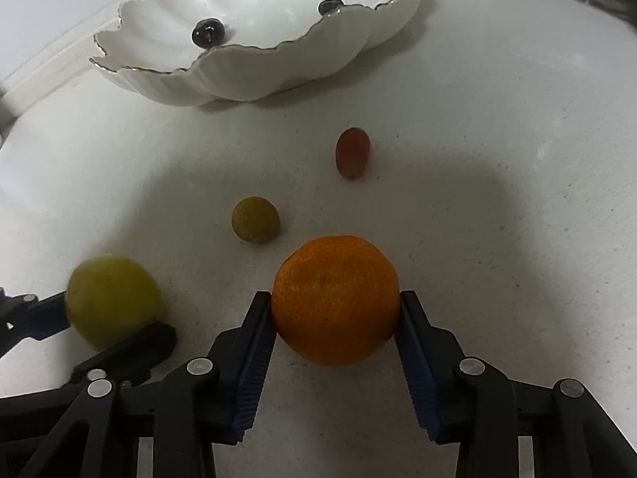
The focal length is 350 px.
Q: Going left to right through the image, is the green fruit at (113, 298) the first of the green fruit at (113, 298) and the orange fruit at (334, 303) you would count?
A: yes
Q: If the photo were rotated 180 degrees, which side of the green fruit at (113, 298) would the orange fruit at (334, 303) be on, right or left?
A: left
